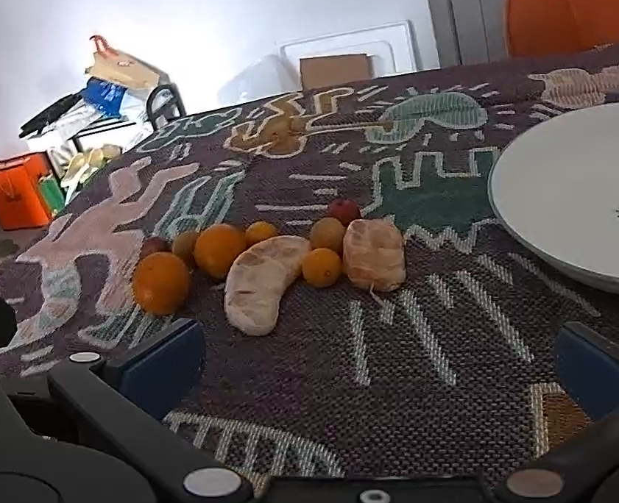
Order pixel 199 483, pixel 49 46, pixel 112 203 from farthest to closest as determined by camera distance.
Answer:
1. pixel 49 46
2. pixel 112 203
3. pixel 199 483

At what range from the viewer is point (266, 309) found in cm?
32.9

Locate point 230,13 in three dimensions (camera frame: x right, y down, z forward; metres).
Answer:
(-0.303, -0.845, 1.834)

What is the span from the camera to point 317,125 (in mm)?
556

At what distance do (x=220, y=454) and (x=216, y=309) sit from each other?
0.120m

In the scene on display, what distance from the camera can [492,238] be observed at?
33.0 centimetres

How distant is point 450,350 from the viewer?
0.271m

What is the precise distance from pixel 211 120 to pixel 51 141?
1790 mm

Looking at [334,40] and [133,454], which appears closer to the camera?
[133,454]

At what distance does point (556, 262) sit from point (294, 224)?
215 millimetres

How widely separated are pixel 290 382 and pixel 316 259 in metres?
0.085

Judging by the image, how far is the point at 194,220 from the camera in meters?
0.463

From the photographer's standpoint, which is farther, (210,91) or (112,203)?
(210,91)

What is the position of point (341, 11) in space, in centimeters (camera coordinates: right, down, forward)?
(9.5, -81.1, 173.6)

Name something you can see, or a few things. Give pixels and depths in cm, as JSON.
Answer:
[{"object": "curved pomelo segment", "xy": [261, 282], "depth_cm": 34.7}]

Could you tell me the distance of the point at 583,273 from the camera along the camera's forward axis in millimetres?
241

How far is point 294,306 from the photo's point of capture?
33.7 cm

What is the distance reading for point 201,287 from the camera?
1.262 feet
